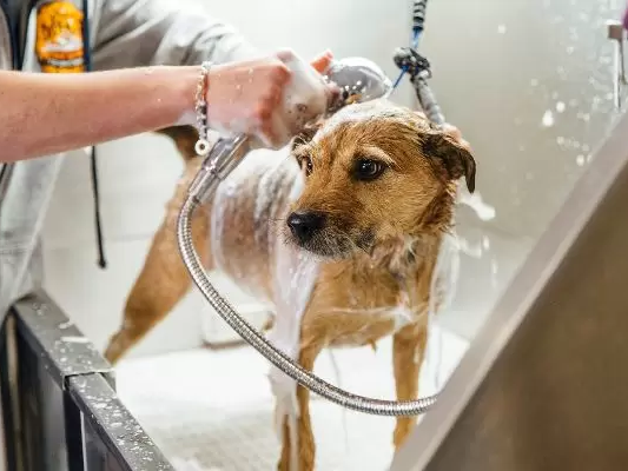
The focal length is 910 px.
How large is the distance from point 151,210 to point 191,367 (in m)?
0.24

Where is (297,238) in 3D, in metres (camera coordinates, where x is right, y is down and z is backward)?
(-0.01, 0.00, -0.79)

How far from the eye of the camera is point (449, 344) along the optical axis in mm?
910

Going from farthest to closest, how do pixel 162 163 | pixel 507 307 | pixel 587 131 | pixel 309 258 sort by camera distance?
pixel 162 163
pixel 587 131
pixel 309 258
pixel 507 307

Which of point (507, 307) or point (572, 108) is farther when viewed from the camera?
point (572, 108)

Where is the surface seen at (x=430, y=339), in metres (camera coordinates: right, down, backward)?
(0.12, 0.11, -0.95)

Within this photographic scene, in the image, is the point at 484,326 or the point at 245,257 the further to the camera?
the point at 245,257

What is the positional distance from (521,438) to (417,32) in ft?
2.41

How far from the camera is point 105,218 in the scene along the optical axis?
139 centimetres

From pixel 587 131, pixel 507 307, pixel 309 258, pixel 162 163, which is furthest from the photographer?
pixel 162 163

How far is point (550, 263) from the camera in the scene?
0.38 m

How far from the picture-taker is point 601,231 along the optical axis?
38 cm

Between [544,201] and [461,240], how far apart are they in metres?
0.10

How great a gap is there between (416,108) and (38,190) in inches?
20.3

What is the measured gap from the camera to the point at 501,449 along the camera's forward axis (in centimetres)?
39

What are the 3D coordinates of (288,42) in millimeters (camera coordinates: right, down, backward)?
(-33, -247, -1170)

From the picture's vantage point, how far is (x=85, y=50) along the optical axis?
1.08 meters

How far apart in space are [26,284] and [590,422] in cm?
95

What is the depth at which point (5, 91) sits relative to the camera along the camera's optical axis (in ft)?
2.63

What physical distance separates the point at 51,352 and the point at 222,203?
0.25 metres

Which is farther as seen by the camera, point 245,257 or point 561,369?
point 245,257

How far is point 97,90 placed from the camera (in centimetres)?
81

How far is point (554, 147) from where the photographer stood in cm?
112
